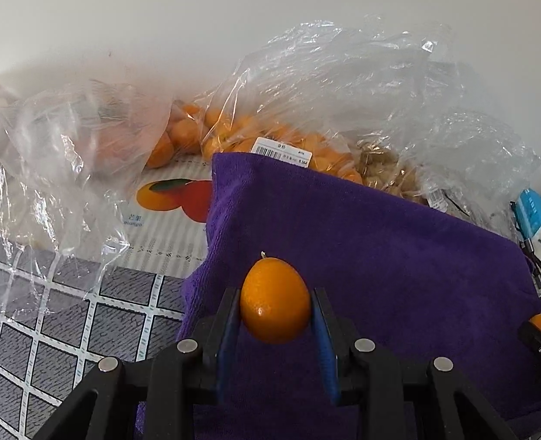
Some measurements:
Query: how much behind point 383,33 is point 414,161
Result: 8.4 cm
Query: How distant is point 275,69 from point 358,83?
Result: 9.1 cm
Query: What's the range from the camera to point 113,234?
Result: 14.5 cm
